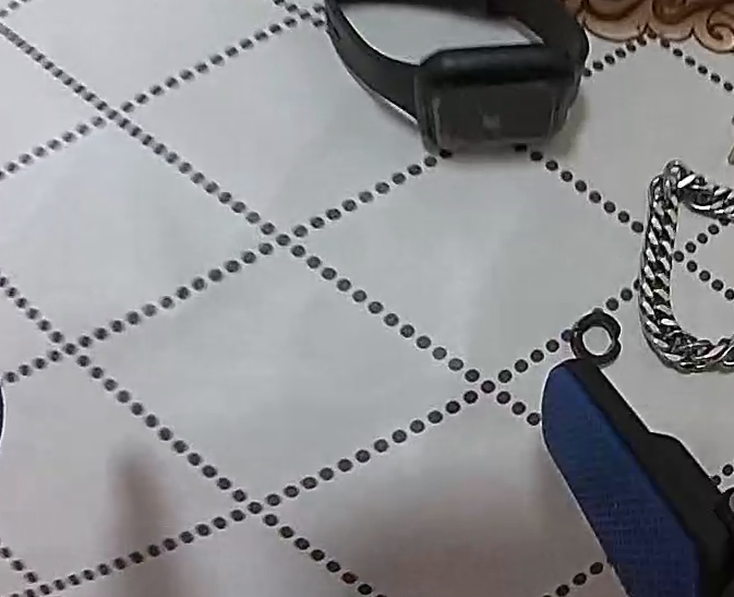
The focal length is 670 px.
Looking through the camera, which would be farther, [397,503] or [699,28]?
[699,28]

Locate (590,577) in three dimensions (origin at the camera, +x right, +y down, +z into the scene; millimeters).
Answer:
(58, 73, 156)

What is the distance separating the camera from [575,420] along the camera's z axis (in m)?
0.111

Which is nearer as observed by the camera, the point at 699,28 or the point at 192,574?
the point at 192,574

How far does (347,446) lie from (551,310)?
61 millimetres

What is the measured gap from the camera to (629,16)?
7.18 inches

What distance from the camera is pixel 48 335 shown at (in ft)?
0.542

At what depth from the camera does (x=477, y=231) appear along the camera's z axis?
0.171 meters

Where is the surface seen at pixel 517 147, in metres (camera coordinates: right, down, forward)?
(0.041, -0.039, 0.175)

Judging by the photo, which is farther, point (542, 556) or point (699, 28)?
point (699, 28)

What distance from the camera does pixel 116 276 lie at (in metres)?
0.168

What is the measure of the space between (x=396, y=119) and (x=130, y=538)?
0.430 feet

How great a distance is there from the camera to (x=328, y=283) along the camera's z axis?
169mm

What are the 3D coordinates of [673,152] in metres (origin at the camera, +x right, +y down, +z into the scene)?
(0.089, -0.037, 0.175)

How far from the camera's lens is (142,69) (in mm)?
179

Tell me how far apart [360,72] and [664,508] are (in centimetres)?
13.3

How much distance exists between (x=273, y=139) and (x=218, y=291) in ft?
0.144

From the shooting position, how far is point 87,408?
0.532 ft

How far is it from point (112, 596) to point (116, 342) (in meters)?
0.069

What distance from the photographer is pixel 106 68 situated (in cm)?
17.9

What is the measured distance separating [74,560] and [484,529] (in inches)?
4.08
